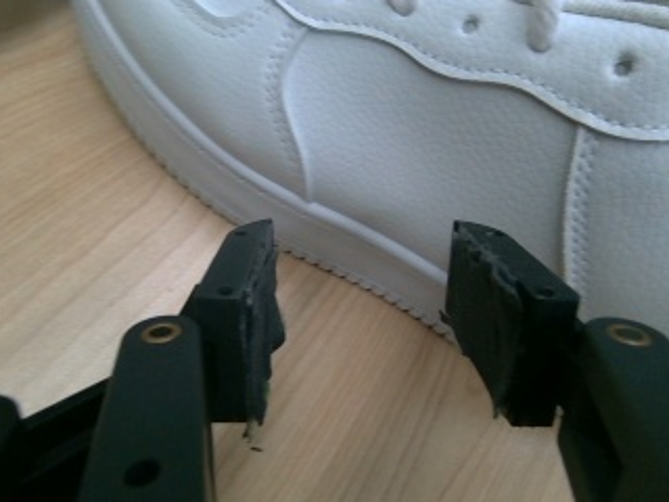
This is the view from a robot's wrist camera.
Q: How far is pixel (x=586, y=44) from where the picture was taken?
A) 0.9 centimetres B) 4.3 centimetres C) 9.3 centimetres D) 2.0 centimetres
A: C) 9.3 centimetres
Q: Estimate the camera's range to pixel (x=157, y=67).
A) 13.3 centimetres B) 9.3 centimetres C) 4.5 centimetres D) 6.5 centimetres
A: A) 13.3 centimetres
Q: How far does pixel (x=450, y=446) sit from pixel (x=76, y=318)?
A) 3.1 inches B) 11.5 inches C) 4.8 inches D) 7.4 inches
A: C) 4.8 inches
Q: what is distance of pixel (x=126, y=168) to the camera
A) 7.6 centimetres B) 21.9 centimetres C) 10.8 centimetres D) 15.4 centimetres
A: D) 15.4 centimetres
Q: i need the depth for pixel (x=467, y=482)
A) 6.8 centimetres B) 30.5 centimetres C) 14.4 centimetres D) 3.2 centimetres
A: C) 14.4 centimetres
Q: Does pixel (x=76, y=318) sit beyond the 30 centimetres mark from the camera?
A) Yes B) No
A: B) No
